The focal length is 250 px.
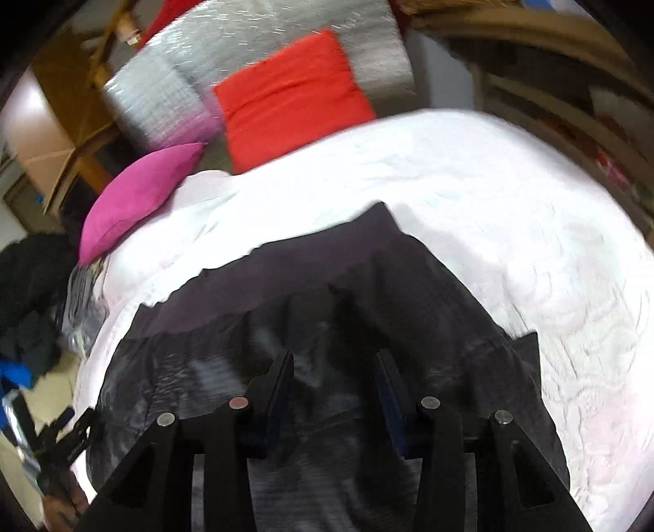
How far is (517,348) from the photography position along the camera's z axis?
0.416ft

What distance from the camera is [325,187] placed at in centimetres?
35.2

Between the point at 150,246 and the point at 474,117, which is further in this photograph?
the point at 150,246

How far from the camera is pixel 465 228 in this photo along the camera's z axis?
0.225 metres

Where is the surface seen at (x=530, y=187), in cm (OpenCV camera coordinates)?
(25.1, -12.8, 22.3)

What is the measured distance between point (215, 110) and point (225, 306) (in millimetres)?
782

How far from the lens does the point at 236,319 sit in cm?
18.9

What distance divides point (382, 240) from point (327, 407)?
0.142 meters

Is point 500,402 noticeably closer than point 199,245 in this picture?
Yes

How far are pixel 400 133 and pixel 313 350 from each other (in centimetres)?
43.9

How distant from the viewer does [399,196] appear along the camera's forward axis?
283 mm

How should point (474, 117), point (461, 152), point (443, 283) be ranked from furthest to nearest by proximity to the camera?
point (474, 117) > point (461, 152) > point (443, 283)

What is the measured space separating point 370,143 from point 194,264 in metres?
0.378

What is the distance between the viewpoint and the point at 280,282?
0.694ft

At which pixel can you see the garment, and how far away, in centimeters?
[408, 286], 15.8 centimeters

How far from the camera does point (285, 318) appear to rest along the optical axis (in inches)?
6.85

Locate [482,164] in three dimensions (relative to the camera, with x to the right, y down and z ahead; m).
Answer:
(0.211, -0.172, 0.272)

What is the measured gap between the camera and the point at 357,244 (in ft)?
0.713
